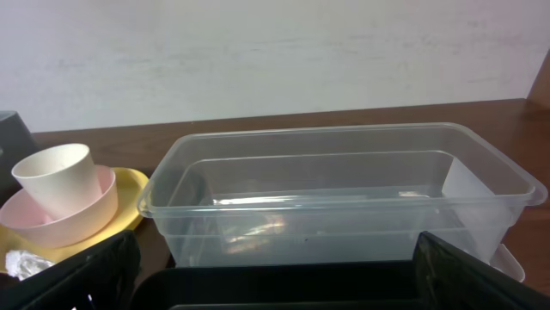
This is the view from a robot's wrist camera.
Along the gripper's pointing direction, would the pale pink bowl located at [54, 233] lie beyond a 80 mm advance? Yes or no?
yes
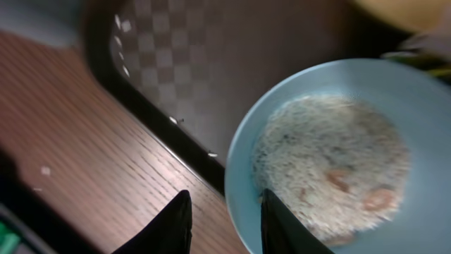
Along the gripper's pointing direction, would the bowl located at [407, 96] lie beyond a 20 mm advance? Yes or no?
yes
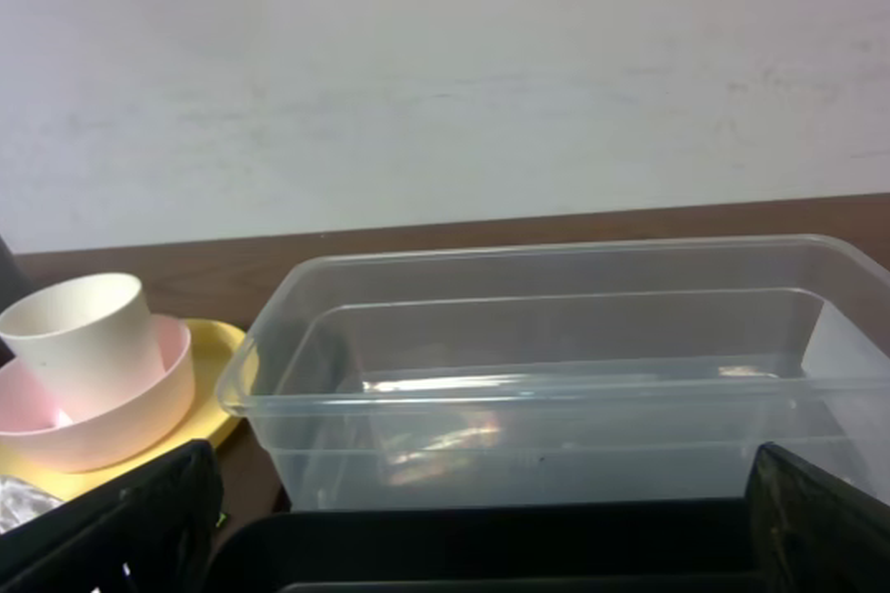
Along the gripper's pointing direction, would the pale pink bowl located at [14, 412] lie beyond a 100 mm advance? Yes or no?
yes
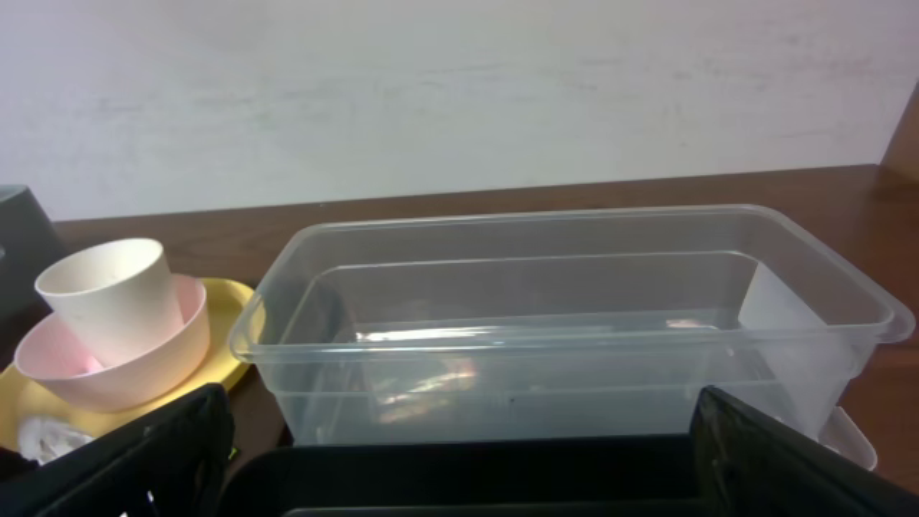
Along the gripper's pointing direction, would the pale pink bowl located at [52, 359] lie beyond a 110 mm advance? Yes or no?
yes
